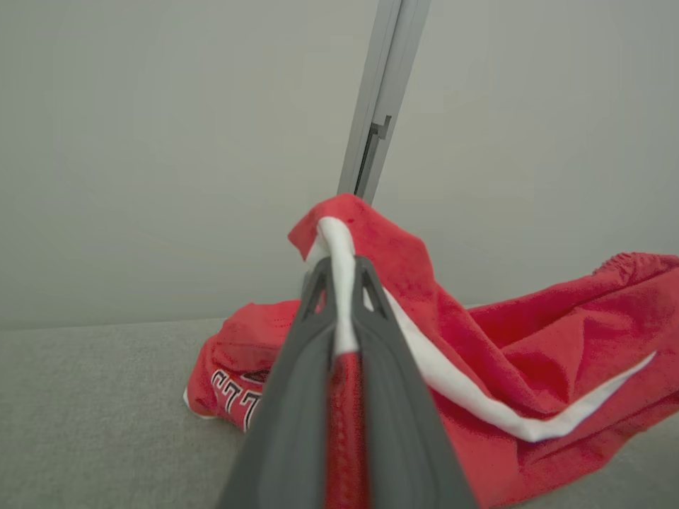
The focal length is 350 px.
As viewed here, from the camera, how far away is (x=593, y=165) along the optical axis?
61.8cm

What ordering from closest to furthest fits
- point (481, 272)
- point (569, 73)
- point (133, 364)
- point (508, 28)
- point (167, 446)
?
point (167, 446)
point (133, 364)
point (508, 28)
point (569, 73)
point (481, 272)

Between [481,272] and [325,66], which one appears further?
[481,272]

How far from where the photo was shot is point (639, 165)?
64.5 centimetres

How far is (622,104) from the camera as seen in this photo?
0.561 metres

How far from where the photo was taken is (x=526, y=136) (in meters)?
0.555

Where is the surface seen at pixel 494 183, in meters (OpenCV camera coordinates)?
(0.270, -0.124, 0.591)

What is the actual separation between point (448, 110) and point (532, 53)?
14.7cm

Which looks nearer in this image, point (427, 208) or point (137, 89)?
point (137, 89)

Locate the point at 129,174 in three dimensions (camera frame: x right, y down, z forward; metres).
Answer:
(-0.244, -0.094, 0.406)

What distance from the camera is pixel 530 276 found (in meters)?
0.748

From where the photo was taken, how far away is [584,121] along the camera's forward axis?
0.564m

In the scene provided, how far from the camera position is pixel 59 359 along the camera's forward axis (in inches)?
8.80

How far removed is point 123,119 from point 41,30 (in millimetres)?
99

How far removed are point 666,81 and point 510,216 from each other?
0.352m

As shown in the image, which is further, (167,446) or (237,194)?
(237,194)

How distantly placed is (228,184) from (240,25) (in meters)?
0.179

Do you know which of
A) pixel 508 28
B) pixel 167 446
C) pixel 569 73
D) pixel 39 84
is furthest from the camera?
pixel 569 73

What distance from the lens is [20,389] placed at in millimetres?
200

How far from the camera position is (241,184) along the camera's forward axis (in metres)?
0.453

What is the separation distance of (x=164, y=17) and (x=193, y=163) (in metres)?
0.152

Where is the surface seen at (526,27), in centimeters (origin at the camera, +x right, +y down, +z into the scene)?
(26.1, -31.7, 45.8)

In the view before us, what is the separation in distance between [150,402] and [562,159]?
691 millimetres
